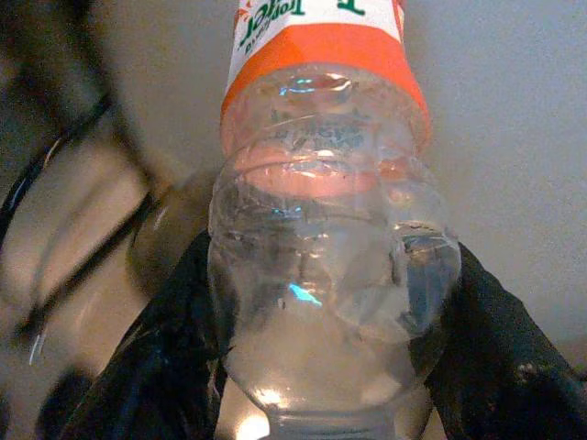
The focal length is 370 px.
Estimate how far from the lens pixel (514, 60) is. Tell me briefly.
The depth of pixel (514, 60) is 25.2 cm.
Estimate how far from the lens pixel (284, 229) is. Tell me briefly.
The depth of pixel (284, 229) is 7.2 cm.
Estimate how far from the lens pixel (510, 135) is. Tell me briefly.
The depth of pixel (510, 135) is 29.9 cm.
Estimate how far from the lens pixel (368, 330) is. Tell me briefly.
The depth of pixel (368, 330) is 6.8 cm.
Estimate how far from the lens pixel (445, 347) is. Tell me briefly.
The depth of pixel (445, 347) is 7.4 cm.
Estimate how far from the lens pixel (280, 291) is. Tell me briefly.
The depth of pixel (280, 291) is 7.0 cm.
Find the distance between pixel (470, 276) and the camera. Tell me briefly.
Along the camera's viewing axis, pixel (470, 276) is 7.3 cm out.
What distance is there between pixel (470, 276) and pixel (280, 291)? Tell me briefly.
distance from pixel (470, 276) to pixel (280, 291) is roughly 3.8 cm
